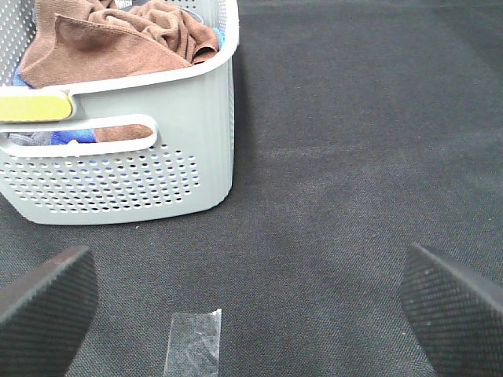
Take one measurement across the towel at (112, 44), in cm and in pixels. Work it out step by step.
Actual size ≈ 22.8 cm
Endpoints: (31, 44), (217, 44)
Size in pixels = 217 - 31 = 186 px
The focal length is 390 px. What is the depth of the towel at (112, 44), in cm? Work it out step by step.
Distance from the camera = focal length · actual size / size in pixels = 390 · 22.8 / 186 = 47.8 cm
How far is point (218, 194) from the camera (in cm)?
41.1
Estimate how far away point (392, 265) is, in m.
0.383
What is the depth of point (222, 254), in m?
0.392
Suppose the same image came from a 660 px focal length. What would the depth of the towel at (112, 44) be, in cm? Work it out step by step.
Distance from the camera = focal length · actual size / size in pixels = 660 · 22.8 / 186 = 80.9 cm
